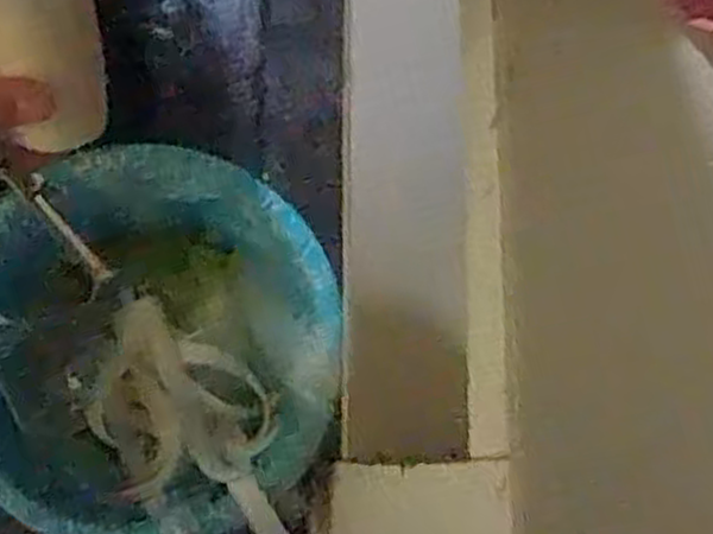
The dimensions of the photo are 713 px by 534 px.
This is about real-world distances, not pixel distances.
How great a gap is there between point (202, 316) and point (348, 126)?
0.702 ft

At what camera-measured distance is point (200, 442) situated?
705 millimetres

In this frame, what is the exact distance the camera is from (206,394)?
2.403ft

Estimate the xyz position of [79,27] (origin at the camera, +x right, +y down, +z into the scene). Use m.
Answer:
(-0.120, -0.104, 0.377)

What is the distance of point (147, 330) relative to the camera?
740 millimetres

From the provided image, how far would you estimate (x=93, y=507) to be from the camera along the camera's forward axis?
2.157 feet

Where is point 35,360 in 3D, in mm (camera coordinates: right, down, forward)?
(-255, 74, 684)

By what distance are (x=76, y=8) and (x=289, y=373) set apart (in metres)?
0.392

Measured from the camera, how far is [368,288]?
67.2 cm

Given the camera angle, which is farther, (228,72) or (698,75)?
(228,72)

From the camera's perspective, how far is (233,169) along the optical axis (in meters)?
0.695

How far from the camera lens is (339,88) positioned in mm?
694

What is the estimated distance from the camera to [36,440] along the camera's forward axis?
26.04 inches

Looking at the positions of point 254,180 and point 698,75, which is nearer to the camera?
point 698,75

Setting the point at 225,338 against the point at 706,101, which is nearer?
the point at 706,101

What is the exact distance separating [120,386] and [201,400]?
6.8 centimetres

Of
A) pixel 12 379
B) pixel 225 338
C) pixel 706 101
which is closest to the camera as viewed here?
pixel 706 101

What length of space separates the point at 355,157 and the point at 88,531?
0.348 m

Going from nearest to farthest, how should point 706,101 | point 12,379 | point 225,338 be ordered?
1. point 706,101
2. point 12,379
3. point 225,338

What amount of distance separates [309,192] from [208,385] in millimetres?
184

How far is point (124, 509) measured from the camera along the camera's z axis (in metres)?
0.663

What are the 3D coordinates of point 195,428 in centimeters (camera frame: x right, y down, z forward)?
(-13.0, 13.1, 71.0)

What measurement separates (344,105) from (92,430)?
323mm
